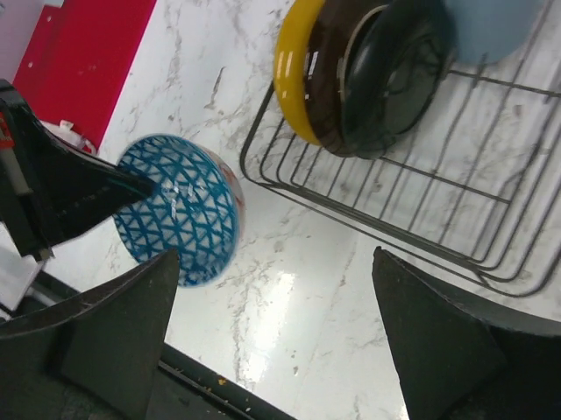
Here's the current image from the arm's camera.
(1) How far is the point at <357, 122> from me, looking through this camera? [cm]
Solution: 28.8 cm
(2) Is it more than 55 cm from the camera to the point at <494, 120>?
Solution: No
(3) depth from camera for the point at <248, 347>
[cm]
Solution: 39.8 cm
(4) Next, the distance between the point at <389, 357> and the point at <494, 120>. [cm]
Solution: 26.6 cm
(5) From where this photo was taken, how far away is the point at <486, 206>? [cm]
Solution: 33.9 cm
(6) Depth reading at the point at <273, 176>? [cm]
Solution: 41.8 cm
